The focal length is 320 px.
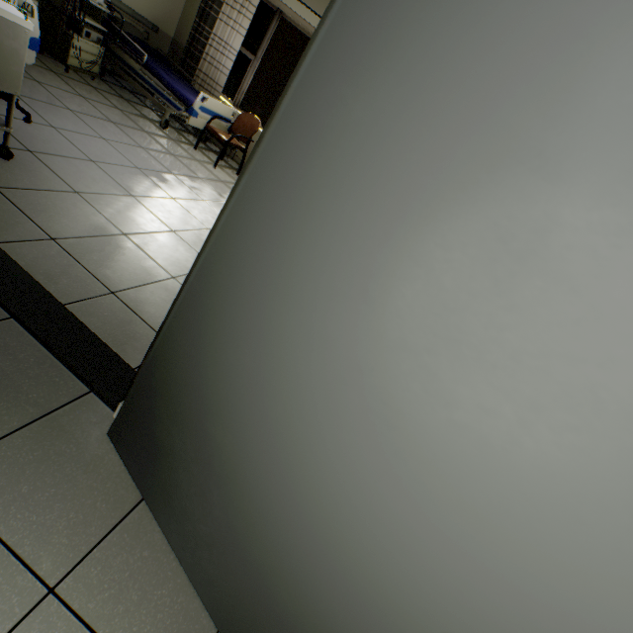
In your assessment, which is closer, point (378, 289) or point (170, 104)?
point (378, 289)

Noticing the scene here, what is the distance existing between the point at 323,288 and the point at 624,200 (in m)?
0.50

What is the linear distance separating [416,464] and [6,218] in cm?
247

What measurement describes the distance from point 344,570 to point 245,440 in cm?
39

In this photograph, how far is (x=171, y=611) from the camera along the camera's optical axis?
3.42 feet

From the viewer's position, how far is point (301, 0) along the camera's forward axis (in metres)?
4.98

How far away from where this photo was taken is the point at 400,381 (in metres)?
0.64

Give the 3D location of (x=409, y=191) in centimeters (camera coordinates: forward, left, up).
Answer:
(59, -17, 23)

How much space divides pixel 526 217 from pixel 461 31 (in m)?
0.33

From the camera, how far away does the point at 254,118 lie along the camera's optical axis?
509 cm

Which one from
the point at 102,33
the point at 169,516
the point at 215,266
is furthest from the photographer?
the point at 102,33

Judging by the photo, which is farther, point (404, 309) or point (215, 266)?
point (215, 266)

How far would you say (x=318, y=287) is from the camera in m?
0.71

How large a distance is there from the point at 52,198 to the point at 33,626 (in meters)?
2.37

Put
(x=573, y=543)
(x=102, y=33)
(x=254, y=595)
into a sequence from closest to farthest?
(x=573, y=543), (x=254, y=595), (x=102, y=33)

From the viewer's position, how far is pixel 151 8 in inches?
204

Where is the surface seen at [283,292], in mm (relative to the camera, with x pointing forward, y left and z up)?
(762, 80, 58)

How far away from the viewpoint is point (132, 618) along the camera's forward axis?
3.21ft

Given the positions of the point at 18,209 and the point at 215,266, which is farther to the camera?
the point at 18,209

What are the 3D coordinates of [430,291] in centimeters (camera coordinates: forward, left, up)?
(59, -21, 5)

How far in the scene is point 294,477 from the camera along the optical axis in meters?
0.81

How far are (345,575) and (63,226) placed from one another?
2445 mm

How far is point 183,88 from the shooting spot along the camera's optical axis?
15.6 feet
